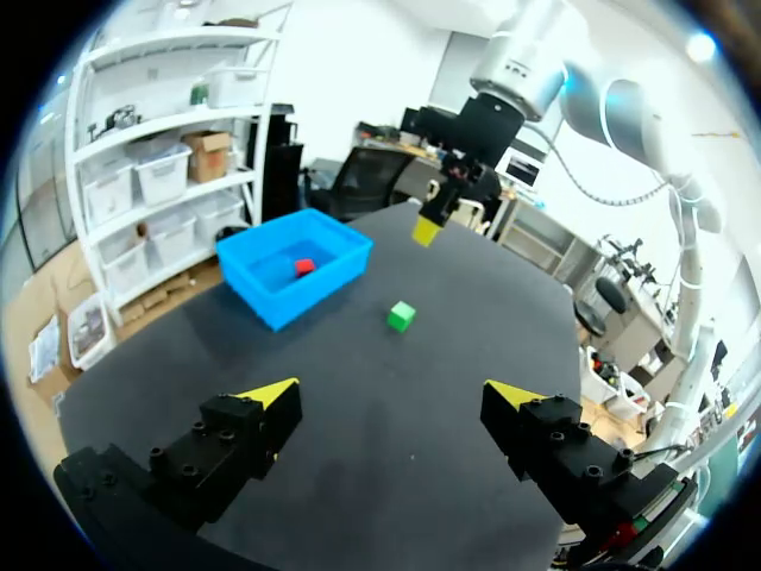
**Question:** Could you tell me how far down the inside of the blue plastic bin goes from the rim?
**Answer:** 0.07 meters.

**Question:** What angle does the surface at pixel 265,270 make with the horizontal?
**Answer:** 4°.

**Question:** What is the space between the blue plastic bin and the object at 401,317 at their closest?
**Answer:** 0.09 meters.

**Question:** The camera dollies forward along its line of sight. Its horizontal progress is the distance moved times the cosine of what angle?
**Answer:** 37°.

